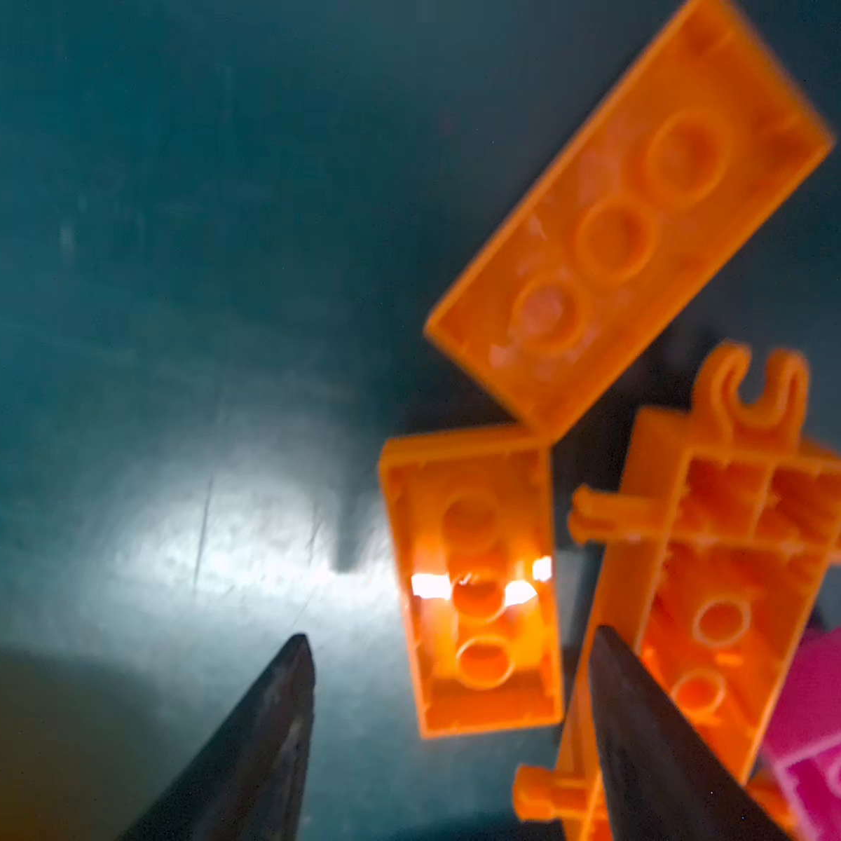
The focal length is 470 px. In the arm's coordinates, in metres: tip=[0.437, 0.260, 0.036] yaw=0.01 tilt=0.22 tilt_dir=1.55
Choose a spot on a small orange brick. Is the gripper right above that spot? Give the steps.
Small orange brick: at (476, 582)
Where the gripper would land: (436, 638)
Error right in the image ≈ 0.008 m
Error up in the image ≈ 0.012 m
Image right, in the arm's axes = (cos(yaw), sin(yaw)) = (cos(0.01), sin(0.01)) = (1.000, 0.010)
Image up, in the arm's axes = (-sin(yaw), cos(yaw)) = (-0.010, 1.000)
Move = error right × image right + error up × image up = 0.008 × (1.000, 0.010) + 0.012 × (-0.010, 1.000) = (0.008, 0.012) m
Target = tip + move = (0.437, 0.260) + (0.008, 0.012) = (0.445, 0.272) m
Length of the move = √(0.008² + 0.012²) = 0.014 m
Lined up (within 0.02 m)? 0.014 < 0.02, so yes
